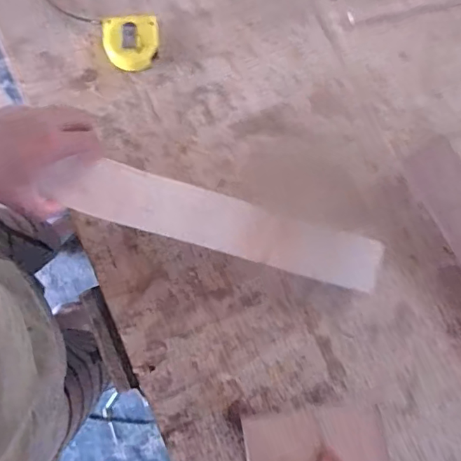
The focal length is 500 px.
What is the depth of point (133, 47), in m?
0.616
